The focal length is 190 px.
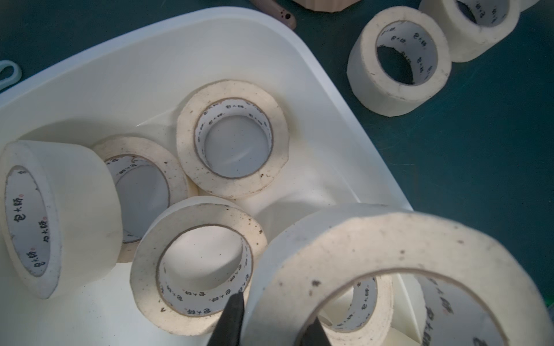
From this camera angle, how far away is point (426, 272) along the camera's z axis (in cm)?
6.3

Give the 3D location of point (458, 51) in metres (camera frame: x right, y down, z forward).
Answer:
(0.246, -0.162, 0.259)

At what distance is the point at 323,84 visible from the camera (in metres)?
0.157

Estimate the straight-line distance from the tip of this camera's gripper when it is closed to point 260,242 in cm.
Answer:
8.9

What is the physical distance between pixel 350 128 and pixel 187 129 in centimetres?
15.2

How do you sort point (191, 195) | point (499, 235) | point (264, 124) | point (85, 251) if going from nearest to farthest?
point (85, 251) → point (191, 195) → point (264, 124) → point (499, 235)

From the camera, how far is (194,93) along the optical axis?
0.659ft

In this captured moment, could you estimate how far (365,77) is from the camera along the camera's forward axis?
231 mm

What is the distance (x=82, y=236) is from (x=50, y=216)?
22mm

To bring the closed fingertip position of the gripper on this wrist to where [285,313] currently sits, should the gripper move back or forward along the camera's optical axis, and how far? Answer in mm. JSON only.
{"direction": "back", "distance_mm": 34}

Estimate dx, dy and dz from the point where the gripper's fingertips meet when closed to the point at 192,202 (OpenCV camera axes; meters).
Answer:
(-0.070, -0.033, 0.069)

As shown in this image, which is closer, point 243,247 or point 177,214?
point 177,214

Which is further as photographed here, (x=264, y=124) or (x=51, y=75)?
(x=264, y=124)

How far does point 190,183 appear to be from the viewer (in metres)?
0.193

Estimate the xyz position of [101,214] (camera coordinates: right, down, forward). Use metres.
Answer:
(-0.127, 0.023, 0.141)

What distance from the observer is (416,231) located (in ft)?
0.201

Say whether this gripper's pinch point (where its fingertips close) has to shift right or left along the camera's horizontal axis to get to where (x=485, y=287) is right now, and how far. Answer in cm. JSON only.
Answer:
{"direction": "right", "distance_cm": 6.9}

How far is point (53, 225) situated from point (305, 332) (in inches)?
6.58

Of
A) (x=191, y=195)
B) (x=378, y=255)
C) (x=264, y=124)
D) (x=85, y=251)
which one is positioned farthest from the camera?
(x=264, y=124)

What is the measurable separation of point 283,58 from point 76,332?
1.063 ft

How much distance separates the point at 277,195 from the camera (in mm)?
232

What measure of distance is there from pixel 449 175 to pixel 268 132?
247mm

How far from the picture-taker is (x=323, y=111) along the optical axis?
17.1 cm

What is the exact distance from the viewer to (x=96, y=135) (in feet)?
0.616

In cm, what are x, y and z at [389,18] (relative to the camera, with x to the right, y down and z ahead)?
(13.7, -18.2, 23.1)

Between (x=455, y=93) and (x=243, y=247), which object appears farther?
(x=455, y=93)

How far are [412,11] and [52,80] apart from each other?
362 millimetres
